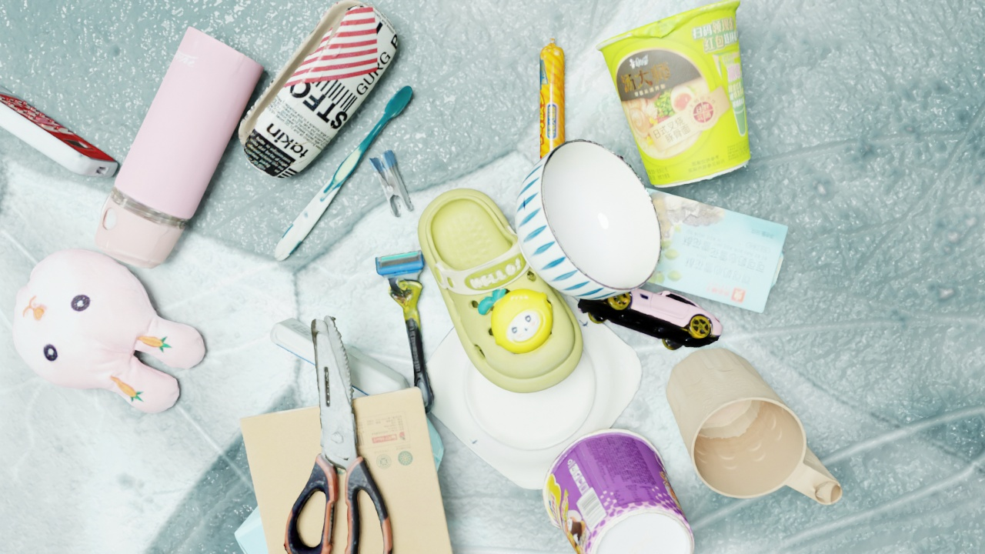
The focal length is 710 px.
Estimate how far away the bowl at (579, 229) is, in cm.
52.3
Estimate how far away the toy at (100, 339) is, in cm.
61.6
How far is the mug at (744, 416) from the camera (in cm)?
56.8
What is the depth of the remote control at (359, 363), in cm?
60.9
